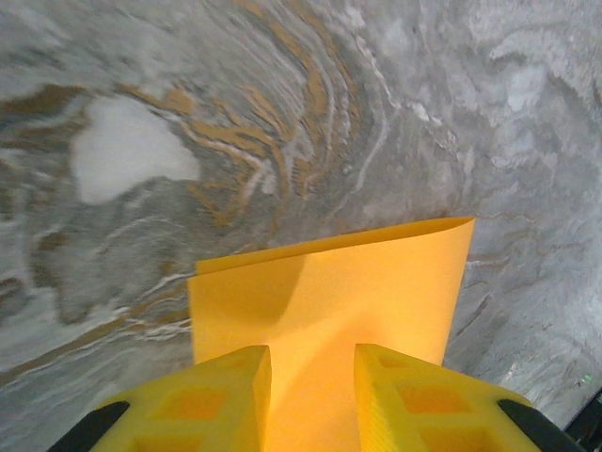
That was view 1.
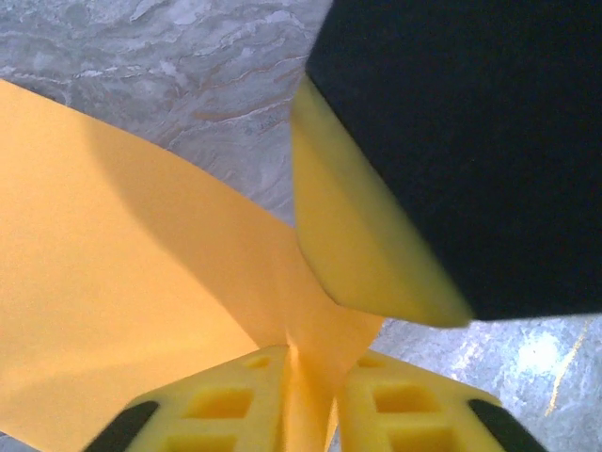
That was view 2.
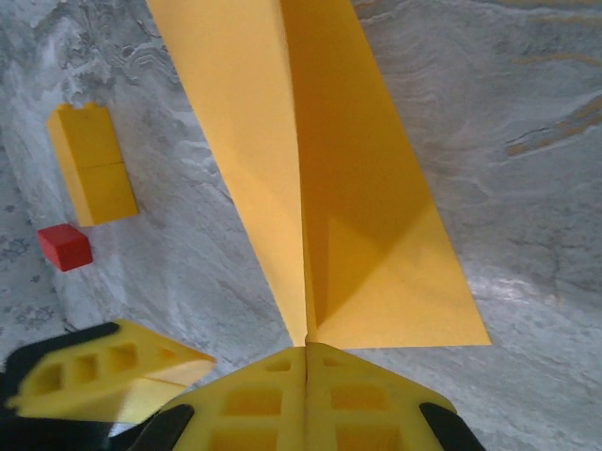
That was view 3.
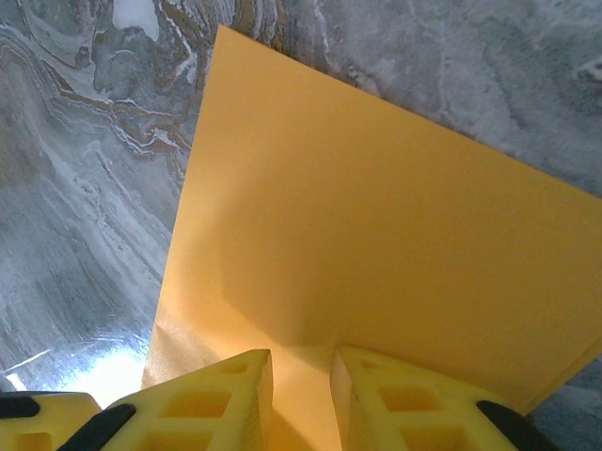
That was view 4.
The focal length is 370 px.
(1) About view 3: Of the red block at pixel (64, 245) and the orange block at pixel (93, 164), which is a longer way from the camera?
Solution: the red block
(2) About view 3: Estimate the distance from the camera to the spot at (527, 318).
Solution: about 10.7 cm
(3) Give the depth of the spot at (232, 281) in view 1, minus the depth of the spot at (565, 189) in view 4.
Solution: 2.7 cm
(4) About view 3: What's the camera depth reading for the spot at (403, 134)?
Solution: about 11.5 cm
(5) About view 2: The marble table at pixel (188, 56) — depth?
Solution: about 16.6 cm
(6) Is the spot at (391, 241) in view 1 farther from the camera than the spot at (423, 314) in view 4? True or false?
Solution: true
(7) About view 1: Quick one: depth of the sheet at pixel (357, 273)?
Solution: about 10.6 cm
